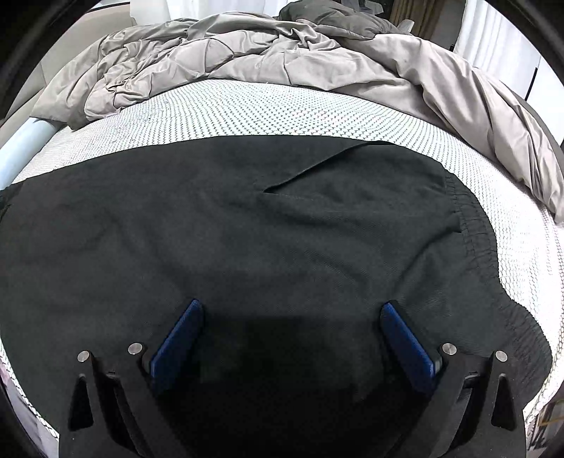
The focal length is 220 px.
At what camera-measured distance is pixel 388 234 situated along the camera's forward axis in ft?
0.448

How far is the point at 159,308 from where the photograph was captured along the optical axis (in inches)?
4.04

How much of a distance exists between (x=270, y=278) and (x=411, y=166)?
0.548 feet

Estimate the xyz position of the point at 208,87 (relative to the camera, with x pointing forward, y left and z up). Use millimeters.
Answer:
(368, 172, 336)

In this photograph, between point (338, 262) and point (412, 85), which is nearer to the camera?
point (338, 262)

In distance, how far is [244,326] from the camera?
103mm

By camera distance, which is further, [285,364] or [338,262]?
[338,262]

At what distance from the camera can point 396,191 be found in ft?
0.535

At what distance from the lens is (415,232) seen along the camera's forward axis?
0.137m

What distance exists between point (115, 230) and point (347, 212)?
173mm

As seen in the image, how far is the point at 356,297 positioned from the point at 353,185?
0.303ft

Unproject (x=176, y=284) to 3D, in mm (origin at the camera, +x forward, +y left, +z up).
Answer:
(113, 64, -26)

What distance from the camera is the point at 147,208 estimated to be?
0.141 meters

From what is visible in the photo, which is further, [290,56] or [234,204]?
[290,56]

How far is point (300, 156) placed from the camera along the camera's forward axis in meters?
0.173

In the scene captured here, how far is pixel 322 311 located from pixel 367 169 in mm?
130

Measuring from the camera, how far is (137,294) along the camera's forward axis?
0.343 feet
